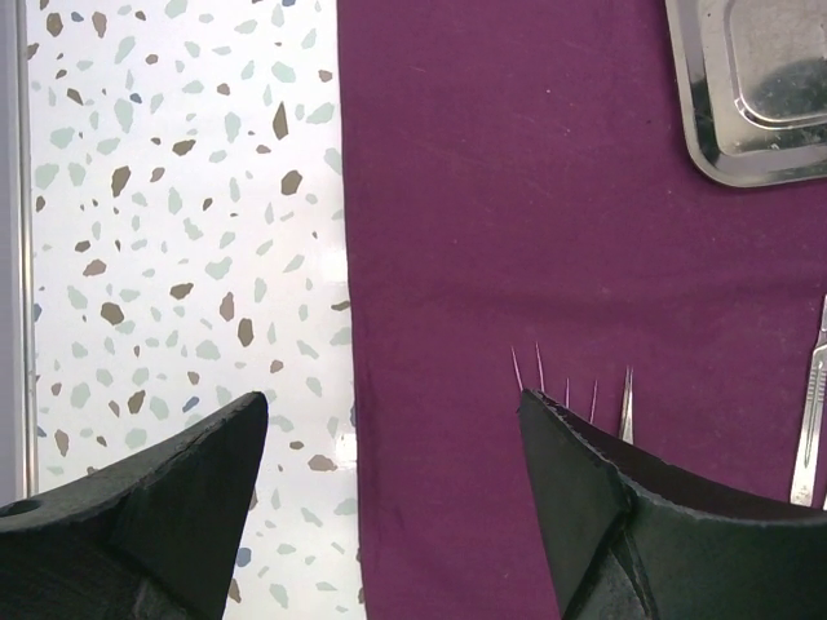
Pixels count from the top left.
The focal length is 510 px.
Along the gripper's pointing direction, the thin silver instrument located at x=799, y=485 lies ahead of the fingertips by 1.6 in.
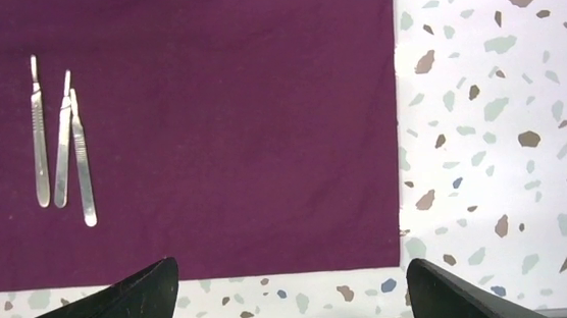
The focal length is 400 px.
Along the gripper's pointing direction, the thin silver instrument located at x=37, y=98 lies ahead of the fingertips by 9.0 in.
